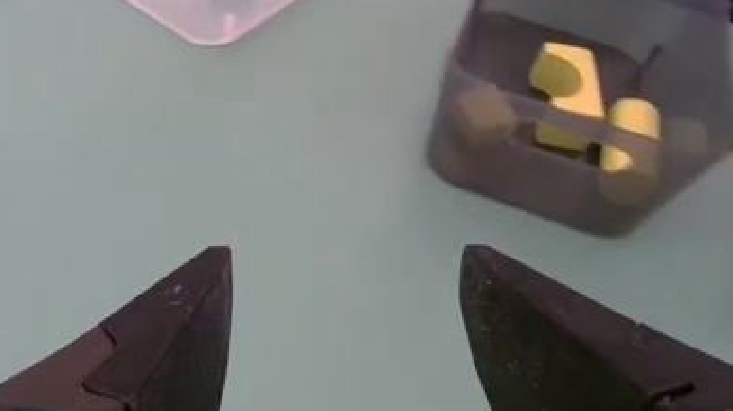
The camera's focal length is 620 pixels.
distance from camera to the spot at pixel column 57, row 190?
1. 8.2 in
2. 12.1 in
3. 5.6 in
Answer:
2
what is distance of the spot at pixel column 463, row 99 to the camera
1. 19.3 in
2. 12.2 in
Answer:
2
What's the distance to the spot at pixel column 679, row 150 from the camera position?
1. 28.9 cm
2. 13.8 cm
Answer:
1
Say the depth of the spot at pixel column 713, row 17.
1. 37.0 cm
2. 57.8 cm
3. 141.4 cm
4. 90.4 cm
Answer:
1
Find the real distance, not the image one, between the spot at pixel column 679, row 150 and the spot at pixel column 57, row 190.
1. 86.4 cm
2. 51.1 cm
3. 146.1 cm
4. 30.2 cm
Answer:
4
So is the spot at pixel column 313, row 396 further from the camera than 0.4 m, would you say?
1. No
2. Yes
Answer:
1
